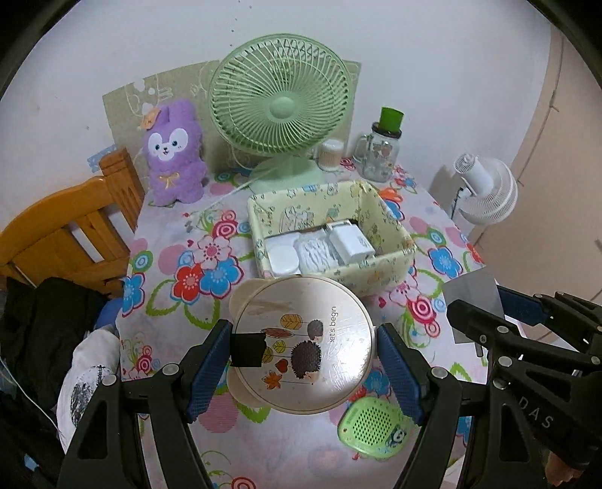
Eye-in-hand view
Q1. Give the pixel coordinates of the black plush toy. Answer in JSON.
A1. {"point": null}

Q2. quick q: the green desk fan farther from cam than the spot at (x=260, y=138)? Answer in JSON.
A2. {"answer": false}

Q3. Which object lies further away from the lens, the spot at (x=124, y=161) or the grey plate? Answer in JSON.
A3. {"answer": "spot at (x=124, y=161)"}

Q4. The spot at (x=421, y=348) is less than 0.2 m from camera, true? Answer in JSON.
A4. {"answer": false}

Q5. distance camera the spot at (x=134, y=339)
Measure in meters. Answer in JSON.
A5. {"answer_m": 0.265}

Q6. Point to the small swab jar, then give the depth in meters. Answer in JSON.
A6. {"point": [331, 154], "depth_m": 0.504}

